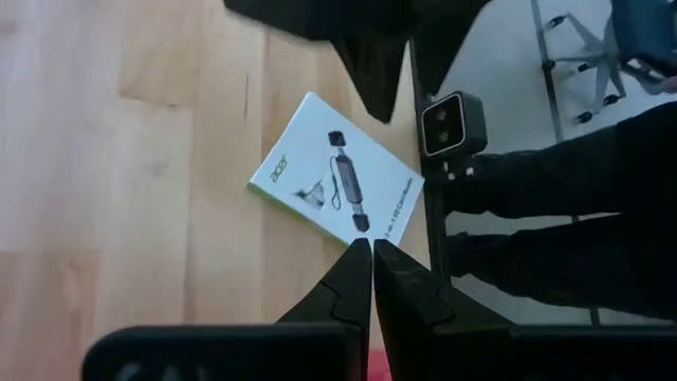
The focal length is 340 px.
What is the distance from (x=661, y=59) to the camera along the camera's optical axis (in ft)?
5.423

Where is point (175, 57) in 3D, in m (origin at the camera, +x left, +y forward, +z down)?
(0.111, 0.227, -0.091)

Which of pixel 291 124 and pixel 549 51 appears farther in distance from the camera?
pixel 549 51

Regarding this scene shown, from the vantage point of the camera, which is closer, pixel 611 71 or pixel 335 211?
pixel 335 211

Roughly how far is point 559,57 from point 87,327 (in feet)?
7.783

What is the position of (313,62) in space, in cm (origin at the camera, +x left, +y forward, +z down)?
(2.2, 27.4, -10.5)

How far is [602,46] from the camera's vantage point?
186.1 cm

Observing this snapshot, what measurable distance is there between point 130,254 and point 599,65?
7.917ft

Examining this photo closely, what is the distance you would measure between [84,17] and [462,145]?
0.873ft

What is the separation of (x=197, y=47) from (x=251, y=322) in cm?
18.8

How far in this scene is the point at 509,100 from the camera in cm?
169.7

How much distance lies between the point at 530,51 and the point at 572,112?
42.7cm

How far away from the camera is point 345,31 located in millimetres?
114

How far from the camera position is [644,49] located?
63.74 inches

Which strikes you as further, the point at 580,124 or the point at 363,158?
the point at 580,124

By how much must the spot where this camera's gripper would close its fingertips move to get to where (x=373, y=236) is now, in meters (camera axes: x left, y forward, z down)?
(-0.013, 0.138, 0.012)

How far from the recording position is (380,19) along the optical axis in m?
0.123

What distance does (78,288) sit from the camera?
0.180 m

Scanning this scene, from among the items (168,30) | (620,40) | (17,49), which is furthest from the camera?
(620,40)

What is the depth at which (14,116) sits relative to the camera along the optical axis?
0.183 meters

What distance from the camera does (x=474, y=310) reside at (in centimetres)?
6.2

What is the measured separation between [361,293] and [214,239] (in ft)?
0.555

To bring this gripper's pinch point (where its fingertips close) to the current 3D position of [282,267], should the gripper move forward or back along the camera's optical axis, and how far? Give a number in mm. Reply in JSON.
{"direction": "forward", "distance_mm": 121}

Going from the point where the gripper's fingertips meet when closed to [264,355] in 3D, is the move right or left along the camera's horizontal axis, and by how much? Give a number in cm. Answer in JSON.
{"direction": "left", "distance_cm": 1.8}

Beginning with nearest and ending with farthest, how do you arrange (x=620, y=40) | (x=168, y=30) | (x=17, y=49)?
(x=17, y=49) → (x=168, y=30) → (x=620, y=40)

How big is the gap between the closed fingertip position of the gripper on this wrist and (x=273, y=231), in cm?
13.5

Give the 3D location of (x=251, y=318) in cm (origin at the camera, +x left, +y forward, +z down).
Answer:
(5.7, 21.5, 7.8)
